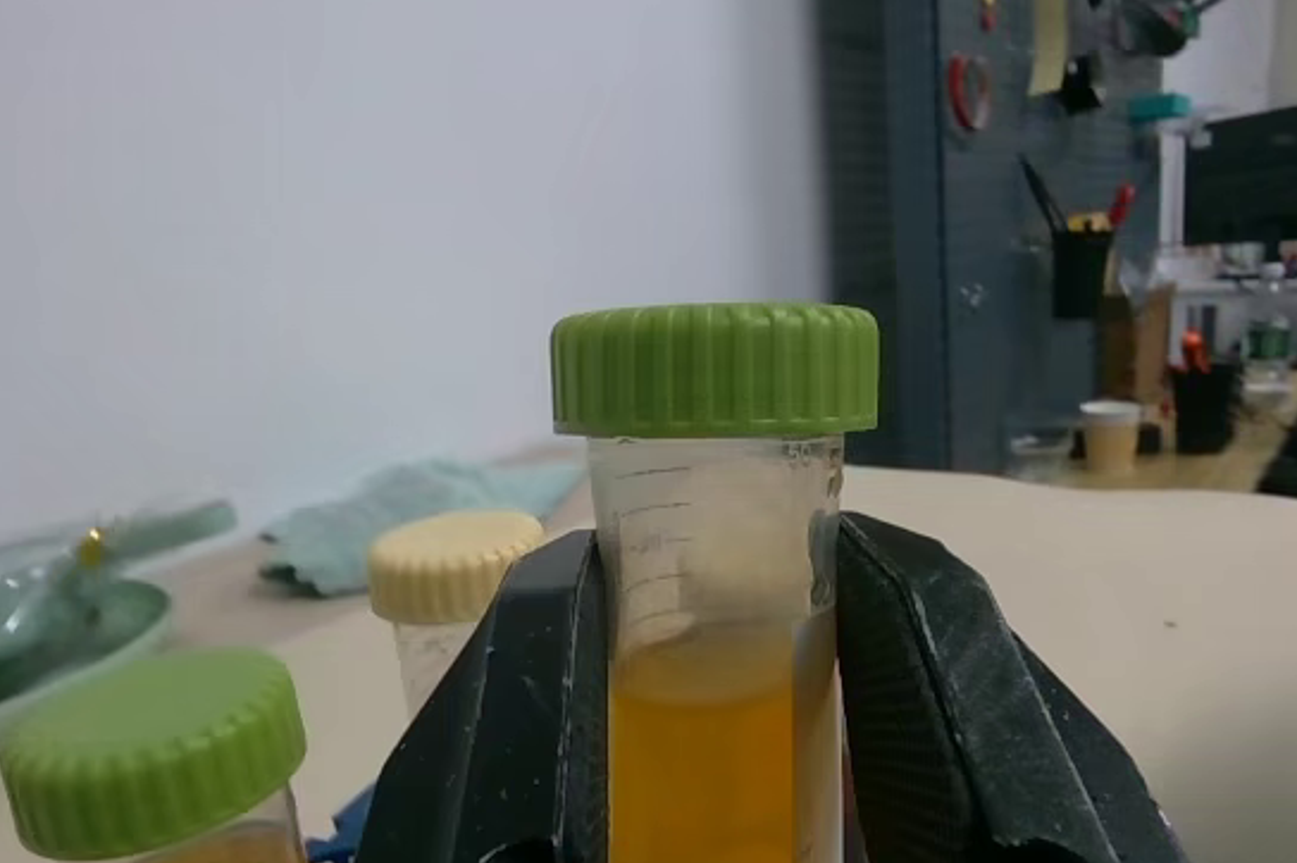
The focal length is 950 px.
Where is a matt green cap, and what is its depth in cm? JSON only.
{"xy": [702, 368], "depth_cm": 7.8}
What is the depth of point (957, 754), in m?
0.061
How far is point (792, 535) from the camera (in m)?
0.089
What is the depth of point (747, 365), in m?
0.078
